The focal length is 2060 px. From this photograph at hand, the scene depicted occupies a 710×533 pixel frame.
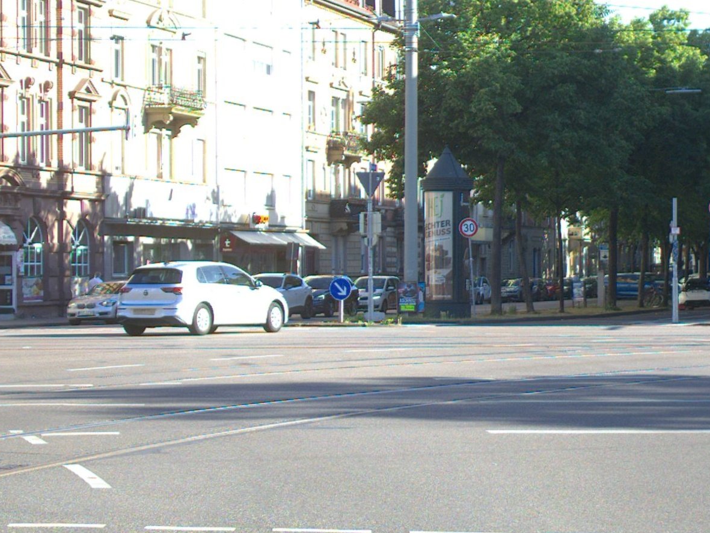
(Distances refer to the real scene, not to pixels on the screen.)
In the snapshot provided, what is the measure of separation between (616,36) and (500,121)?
202 inches

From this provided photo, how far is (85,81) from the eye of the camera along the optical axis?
2914 inches

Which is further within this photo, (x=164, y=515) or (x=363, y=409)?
(x=363, y=409)

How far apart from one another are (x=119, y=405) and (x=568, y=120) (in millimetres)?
49735

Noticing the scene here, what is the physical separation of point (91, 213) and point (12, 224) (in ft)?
18.6

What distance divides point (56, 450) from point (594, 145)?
55204mm

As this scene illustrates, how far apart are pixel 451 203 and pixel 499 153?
609 cm

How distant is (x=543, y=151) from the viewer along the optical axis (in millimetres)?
68405

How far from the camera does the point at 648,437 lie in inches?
655

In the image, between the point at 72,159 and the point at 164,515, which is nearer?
the point at 164,515

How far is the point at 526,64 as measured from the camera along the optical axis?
6861 cm

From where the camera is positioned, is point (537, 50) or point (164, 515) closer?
point (164, 515)

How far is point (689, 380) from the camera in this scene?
23.4 m

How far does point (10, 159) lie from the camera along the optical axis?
69086 millimetres

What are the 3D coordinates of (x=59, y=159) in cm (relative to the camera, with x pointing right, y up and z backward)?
(-1035, 371, -7249)

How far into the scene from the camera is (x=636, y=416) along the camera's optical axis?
61.5 feet

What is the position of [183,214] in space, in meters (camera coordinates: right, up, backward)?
(-6.63, 1.99, -79.93)

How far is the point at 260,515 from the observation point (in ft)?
37.4

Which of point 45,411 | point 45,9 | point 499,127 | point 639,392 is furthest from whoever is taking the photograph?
point 45,9

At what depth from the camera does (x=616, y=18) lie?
7023 centimetres

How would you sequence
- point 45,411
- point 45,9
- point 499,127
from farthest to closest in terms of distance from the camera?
point 45,9
point 499,127
point 45,411

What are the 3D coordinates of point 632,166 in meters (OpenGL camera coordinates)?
(10.07, 3.61, -74.49)

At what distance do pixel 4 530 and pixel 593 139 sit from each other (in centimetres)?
5842
